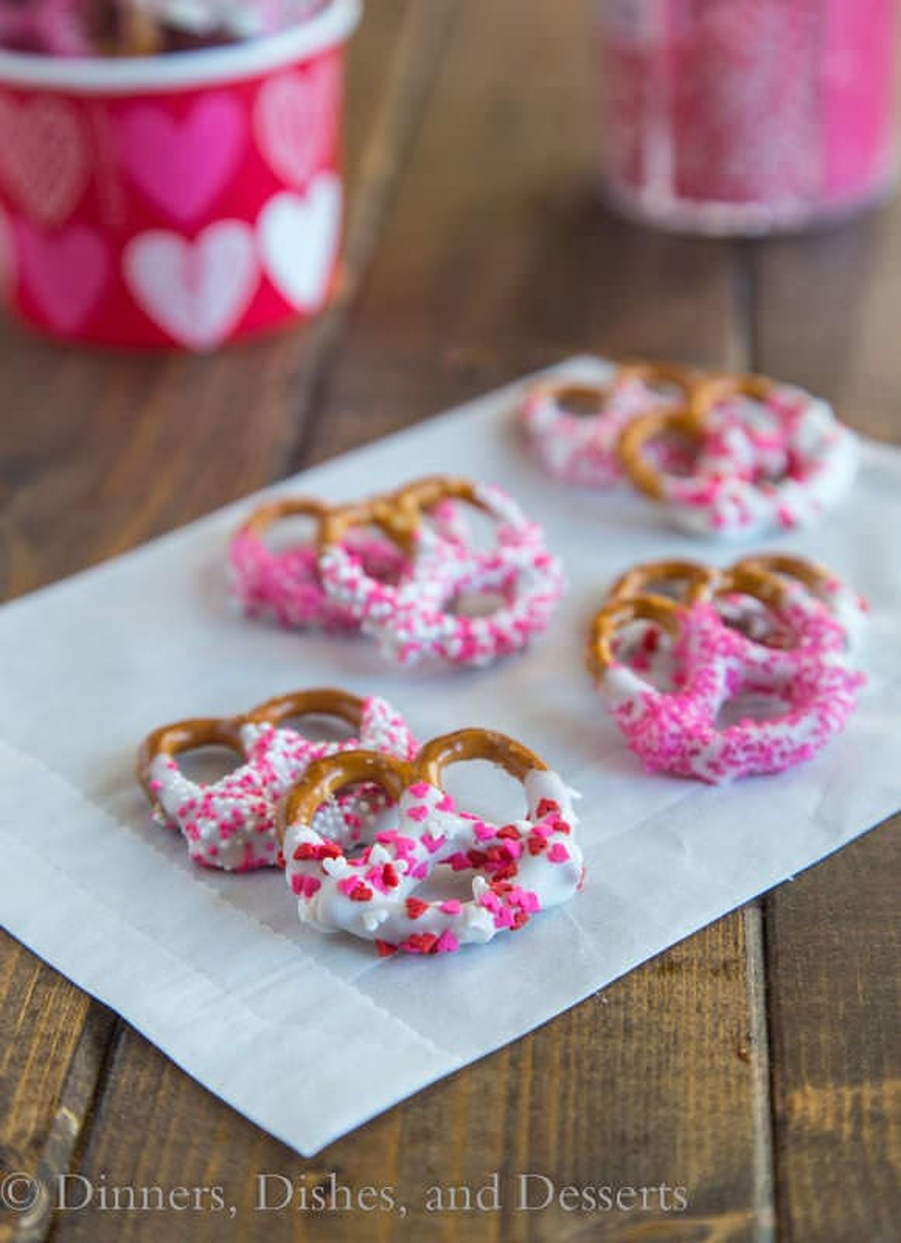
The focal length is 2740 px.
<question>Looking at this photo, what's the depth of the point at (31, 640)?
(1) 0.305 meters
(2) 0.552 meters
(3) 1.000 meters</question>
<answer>2</answer>
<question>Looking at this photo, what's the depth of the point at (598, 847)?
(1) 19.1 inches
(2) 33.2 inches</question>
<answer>1</answer>
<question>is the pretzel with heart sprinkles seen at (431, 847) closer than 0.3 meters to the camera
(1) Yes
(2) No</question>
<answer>2</answer>
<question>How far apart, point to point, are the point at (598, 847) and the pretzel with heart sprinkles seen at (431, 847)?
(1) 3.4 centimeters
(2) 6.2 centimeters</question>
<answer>1</answer>
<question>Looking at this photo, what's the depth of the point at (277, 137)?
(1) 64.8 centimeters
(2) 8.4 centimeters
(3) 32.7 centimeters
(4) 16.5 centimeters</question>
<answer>1</answer>
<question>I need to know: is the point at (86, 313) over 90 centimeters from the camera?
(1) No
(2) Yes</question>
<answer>1</answer>
